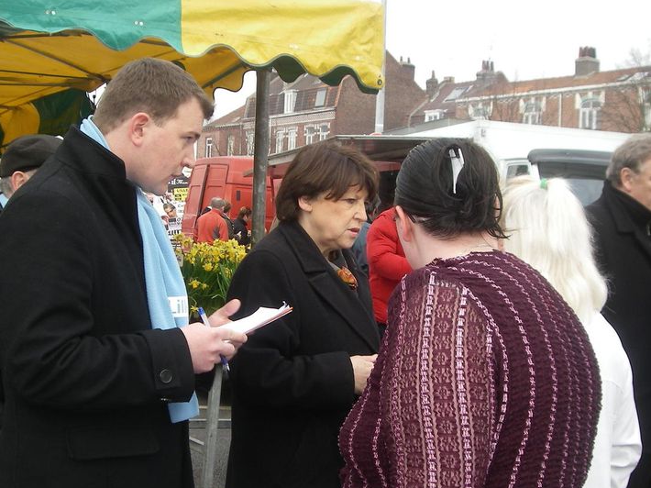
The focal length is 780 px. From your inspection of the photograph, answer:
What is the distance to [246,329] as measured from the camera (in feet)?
6.25

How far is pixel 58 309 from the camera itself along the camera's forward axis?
1634 mm

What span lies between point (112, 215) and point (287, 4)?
187 cm

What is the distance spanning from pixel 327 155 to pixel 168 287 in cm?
91

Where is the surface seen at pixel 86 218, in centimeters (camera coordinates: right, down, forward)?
(-54, -6, 174)

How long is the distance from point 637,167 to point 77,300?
284 centimetres

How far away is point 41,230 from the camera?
1669 mm

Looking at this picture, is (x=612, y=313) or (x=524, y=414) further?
(x=612, y=313)

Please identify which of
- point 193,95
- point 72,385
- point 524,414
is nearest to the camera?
point 524,414

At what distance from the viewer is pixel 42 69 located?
5.07 metres

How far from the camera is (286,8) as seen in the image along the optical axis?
3.41 m

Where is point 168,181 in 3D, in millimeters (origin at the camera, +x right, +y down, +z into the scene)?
(-396, -158, 1949)

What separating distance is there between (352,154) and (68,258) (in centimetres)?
132

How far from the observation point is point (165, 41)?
10.1 ft

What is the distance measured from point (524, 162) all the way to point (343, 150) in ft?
26.0

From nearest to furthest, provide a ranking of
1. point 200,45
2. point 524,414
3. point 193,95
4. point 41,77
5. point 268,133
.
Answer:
point 524,414, point 193,95, point 200,45, point 268,133, point 41,77

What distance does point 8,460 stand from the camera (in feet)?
5.76

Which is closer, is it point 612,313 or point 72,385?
point 72,385

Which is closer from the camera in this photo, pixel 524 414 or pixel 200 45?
pixel 524 414

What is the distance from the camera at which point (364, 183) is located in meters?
2.73

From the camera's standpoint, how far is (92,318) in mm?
1695

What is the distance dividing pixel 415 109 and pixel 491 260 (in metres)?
51.4

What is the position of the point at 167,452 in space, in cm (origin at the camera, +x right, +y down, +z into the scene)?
(-39, 51, 187)
